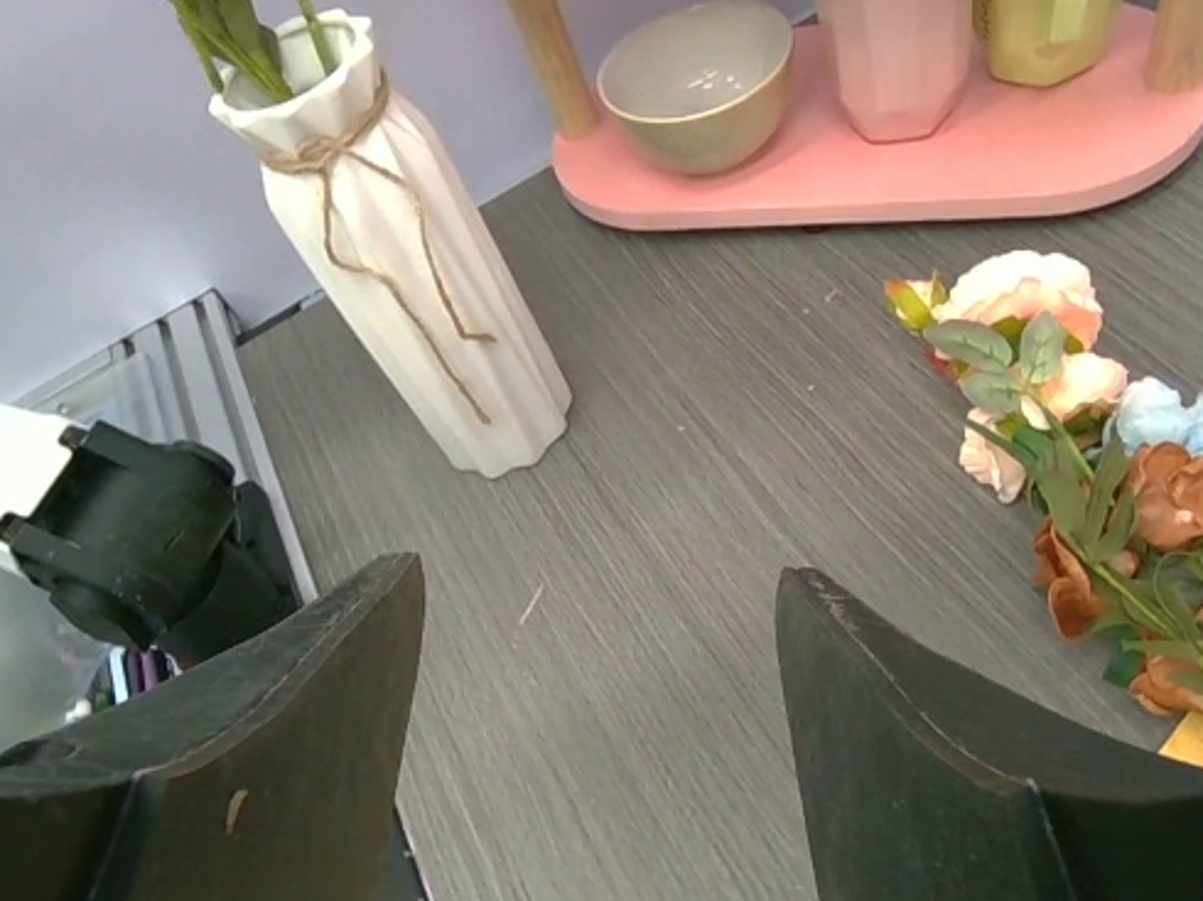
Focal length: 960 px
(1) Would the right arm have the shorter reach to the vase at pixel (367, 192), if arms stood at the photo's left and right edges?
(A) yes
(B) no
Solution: (B)
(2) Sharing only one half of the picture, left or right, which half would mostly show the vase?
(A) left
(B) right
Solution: (A)
